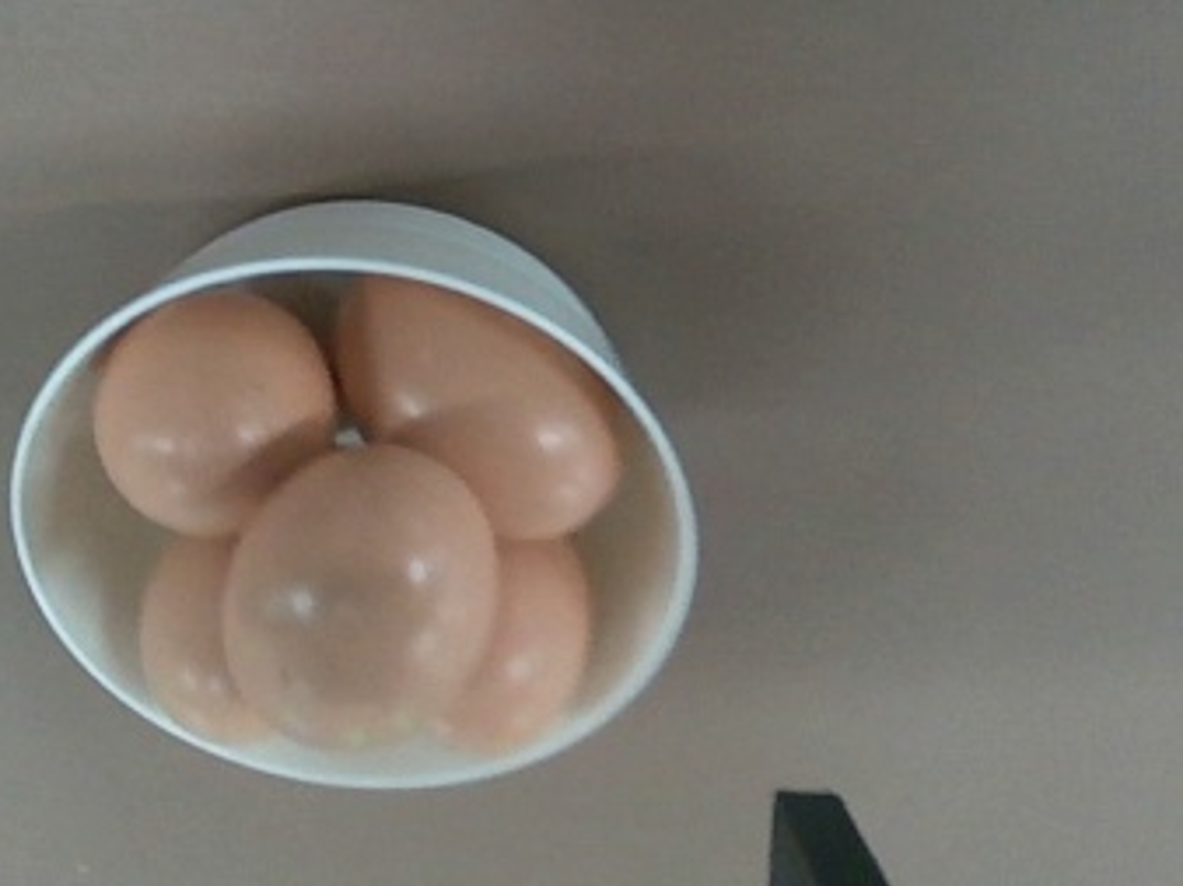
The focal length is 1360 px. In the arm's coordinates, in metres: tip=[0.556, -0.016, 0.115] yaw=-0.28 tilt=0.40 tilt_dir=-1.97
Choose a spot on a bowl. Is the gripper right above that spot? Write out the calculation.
Bowl: pixel (89, 551)
Spot straight below the gripper: (416, 550)
Error right in the image: about -0.065 m
Error up in the image: about -0.029 m
Image right, in the arm's axes = (cos(yaw), sin(yaw)) = (cos(-0.28), sin(-0.28)) = (0.961, -0.276)
Image up, in the arm's axes = (-sin(yaw), cos(yaw)) = (0.276, 0.961)
Move = error right * image right + error up * image up = -0.065 * (0.961, -0.276) + (-0.029) * (0.276, 0.961) = (-0.070, -0.010) m
New position = tip + move = (0.556, -0.016) + (-0.070, -0.010) = (0.486, -0.026) m
Distance to move = sqrt((-0.070)^2 + (-0.010)^2) = 0.071 m
Lined up (within 0.02 m)? 0.071 >= 0.02, so no
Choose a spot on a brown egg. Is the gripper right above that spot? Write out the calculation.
Brown egg: pixel (362, 597)
Spot straight below the gripper: (416, 550)
Error right in the image: about -0.008 m
Error up in the image: about -0.004 m
Image right, in the arm's axes = (cos(yaw), sin(yaw)) = (cos(-0.28), sin(-0.28)) = (0.961, -0.276)
Image up, in the arm's axes = (-sin(yaw), cos(yaw)) = (0.276, 0.961)
Move = error right * image right + error up * image up = -0.008 * (0.961, -0.276) + (-0.004) * (0.276, 0.961) = (-0.009, -0.002) m
New position = tip + move = (0.556, -0.016) + (-0.009, -0.002) = (0.547, -0.018) m
Distance to move = sqrt((-0.009)^2 + (-0.002)^2) = 0.009 m
Lined up (within 0.02 m)? 0.009 < 0.02, so yes
